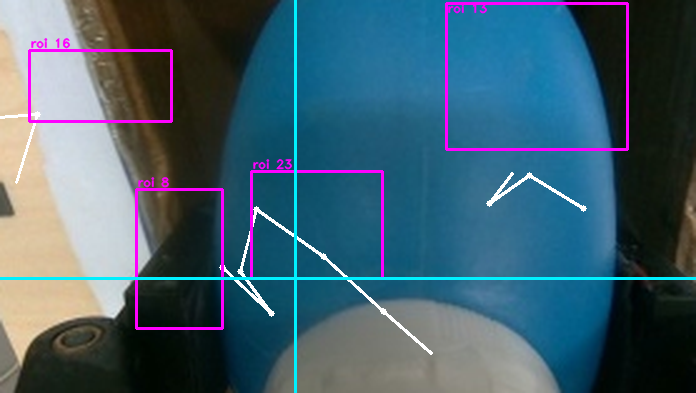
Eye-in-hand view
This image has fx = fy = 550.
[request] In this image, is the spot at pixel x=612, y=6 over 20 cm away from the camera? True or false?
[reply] False.
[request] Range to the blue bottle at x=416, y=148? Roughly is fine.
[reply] 7 cm.
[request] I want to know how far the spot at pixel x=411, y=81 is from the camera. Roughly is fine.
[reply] 7 cm.
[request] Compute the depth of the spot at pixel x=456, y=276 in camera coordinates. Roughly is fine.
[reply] 7 cm.
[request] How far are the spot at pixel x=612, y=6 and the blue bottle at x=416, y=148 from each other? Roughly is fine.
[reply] 7 cm.
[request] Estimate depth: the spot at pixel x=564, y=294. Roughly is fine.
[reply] 7 cm.
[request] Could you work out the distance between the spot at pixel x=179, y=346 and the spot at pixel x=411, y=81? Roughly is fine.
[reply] 5 cm.
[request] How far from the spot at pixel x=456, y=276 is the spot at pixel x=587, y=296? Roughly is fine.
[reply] 2 cm.
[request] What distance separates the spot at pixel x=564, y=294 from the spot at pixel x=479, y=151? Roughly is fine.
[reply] 2 cm.
